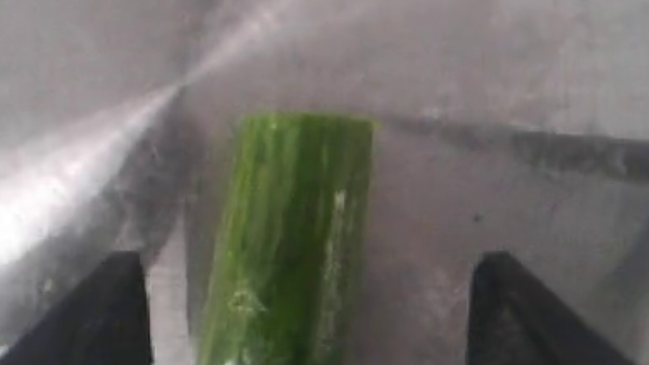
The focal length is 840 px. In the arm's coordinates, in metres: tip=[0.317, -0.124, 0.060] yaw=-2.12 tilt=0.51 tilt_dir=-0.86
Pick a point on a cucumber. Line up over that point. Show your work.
Cucumber: at (290, 239)
Where the gripper would land: (290, 296)
Error right in the image: about 0.000 m
Error up in the image: about 0.009 m
Image right, in the arm's axes = (cos(yaw), sin(yaw)) = (cos(-2.12), sin(-2.12)) = (-0.522, -0.853)
Image up, in the arm's axes = (-sin(yaw), cos(yaw)) = (0.853, -0.522)
Move = error right * image right + error up * image up = 0.000 * (-0.522, -0.853) + 0.009 * (0.853, -0.522) = (0.008, -0.005) m
New position = tip + move = (0.317, -0.124) + (0.008, -0.005) = (0.325, -0.129) m
Distance to move = sqrt(0.008^2 + (-0.005)^2) = 0.009 m
Lined up before the move (within 0.02 m)? 0.009 < 0.02, so yes
